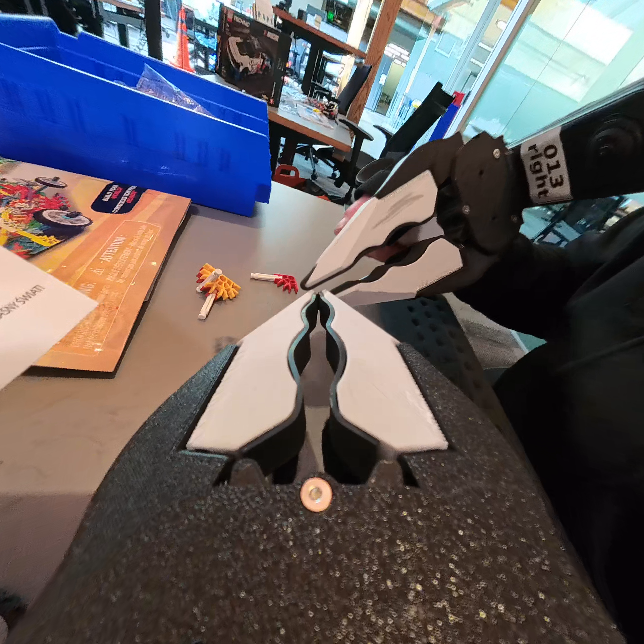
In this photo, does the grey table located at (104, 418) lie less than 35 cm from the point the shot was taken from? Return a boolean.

True

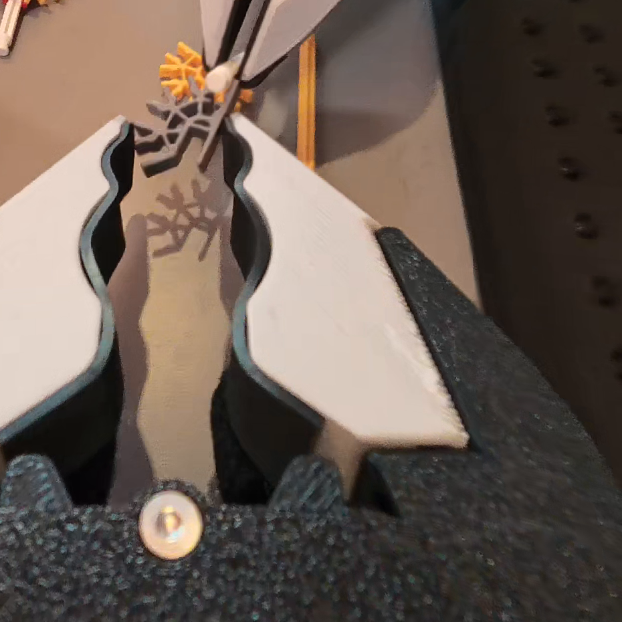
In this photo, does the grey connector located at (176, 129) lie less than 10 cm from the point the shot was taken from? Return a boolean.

False

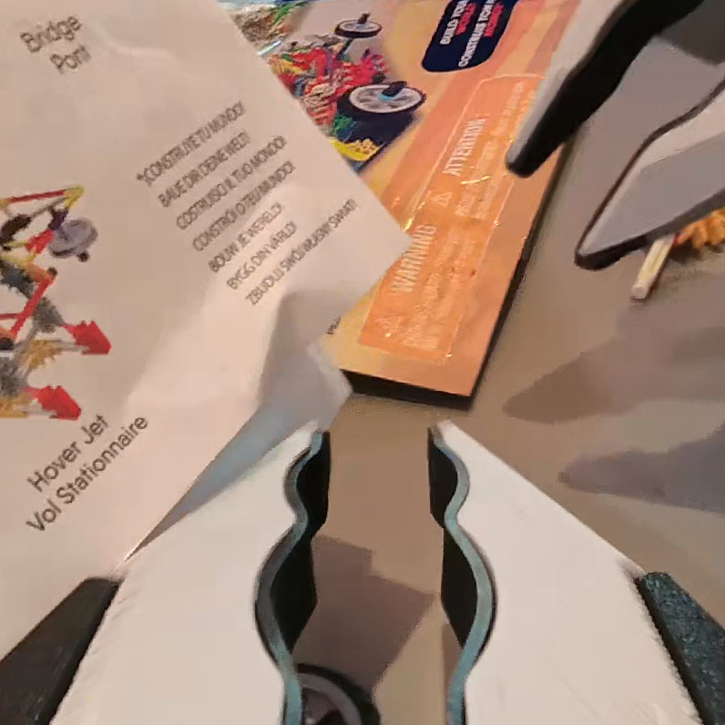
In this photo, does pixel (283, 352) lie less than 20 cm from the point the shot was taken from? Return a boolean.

True

